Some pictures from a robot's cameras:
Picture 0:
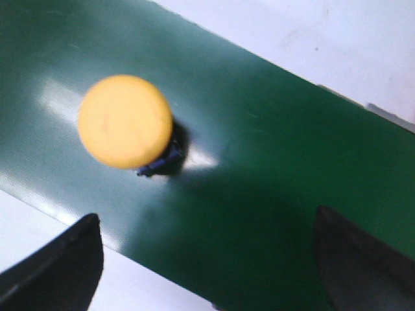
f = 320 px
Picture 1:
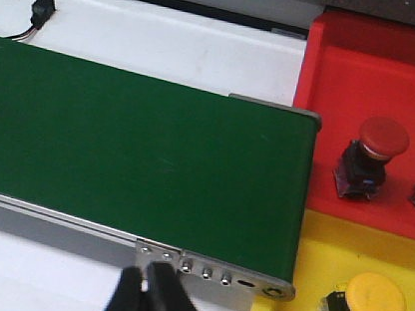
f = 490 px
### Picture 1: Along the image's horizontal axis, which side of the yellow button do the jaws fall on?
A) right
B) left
B

